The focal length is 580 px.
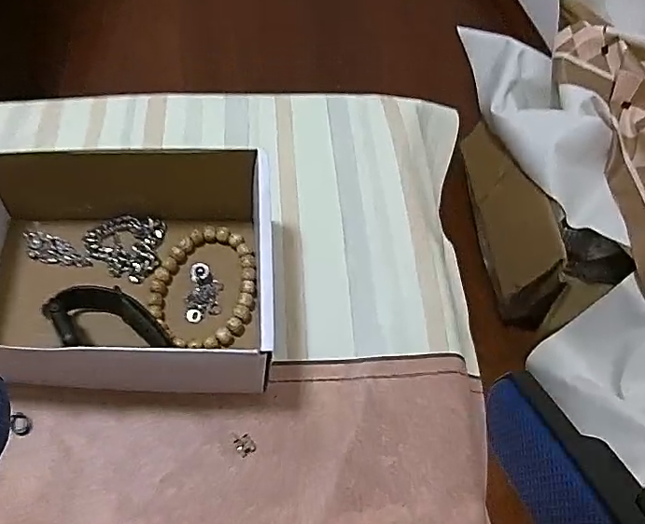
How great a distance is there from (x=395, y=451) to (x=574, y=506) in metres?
0.243

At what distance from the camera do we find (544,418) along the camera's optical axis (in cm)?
9.2

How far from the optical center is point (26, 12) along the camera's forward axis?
1.103 metres

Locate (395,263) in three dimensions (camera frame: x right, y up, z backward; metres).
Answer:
(0.047, -0.001, -0.371)

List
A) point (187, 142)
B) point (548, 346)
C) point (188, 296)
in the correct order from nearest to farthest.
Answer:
point (188, 296), point (187, 142), point (548, 346)

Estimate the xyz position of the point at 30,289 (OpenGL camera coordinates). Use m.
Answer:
(-0.182, -0.020, -0.329)

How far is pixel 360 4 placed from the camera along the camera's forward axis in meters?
1.214

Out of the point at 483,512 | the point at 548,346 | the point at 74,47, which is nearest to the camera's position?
the point at 483,512

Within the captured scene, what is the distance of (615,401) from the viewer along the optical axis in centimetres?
63.7

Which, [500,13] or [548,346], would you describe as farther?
[500,13]

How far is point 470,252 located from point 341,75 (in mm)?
440

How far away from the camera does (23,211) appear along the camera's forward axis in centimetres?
34.3

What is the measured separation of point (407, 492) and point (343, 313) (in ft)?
0.376

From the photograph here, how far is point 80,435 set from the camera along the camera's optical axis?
0.293 metres

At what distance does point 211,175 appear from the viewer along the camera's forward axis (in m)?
0.329

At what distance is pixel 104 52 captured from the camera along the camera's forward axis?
3.474ft

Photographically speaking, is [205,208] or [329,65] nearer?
[205,208]

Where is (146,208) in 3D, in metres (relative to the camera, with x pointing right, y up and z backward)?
(-0.112, 0.033, -0.352)

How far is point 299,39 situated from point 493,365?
2.446 ft

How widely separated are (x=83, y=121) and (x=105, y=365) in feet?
0.723

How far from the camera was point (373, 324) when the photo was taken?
0.349 meters

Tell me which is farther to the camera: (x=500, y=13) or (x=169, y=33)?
(x=500, y=13)

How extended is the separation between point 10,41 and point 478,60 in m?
0.963
